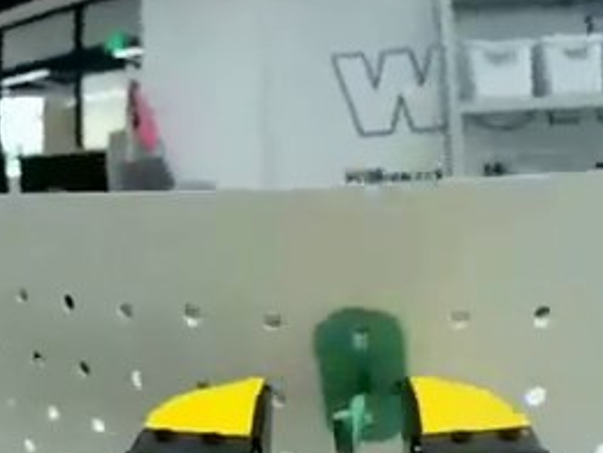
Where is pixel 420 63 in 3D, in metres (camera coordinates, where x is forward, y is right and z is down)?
(2.469, 0.637, -0.859)

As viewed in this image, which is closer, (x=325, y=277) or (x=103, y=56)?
(x=325, y=277)

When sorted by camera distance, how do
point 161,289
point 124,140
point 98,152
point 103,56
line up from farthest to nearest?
point 103,56 → point 98,152 → point 124,140 → point 161,289

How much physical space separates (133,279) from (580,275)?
0.442ft

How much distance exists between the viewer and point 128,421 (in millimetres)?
168

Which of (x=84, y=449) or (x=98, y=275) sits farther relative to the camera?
(x=84, y=449)

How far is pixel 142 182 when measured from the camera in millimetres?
2615

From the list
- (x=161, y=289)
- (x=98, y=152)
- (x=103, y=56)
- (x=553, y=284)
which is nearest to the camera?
(x=553, y=284)

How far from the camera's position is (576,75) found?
173.3 centimetres

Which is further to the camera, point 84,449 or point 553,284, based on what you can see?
point 84,449

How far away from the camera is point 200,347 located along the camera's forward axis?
0.152 meters

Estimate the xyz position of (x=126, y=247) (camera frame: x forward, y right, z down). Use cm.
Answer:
(15.2, -5.6, 0.8)

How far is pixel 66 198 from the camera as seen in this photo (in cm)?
15.6

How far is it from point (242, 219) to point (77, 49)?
4.124 metres

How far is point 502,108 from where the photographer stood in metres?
1.856

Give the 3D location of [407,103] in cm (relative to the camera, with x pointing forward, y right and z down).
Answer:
(252.4, 56.3, -65.0)

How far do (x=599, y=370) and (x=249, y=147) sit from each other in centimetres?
254.7

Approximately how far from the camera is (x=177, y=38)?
2600 millimetres

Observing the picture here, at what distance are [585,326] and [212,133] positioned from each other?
2630 mm

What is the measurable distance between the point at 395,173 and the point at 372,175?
12.7 centimetres

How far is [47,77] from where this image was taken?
367.3cm

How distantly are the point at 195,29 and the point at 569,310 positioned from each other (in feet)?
9.113

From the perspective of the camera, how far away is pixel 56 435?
182mm
